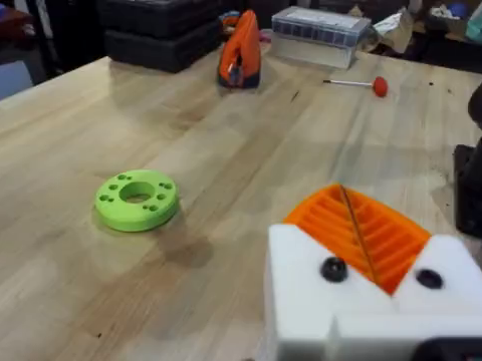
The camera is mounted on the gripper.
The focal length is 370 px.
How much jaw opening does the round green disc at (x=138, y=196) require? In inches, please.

3.3 inches

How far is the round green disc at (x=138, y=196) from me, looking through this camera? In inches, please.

16.8 inches

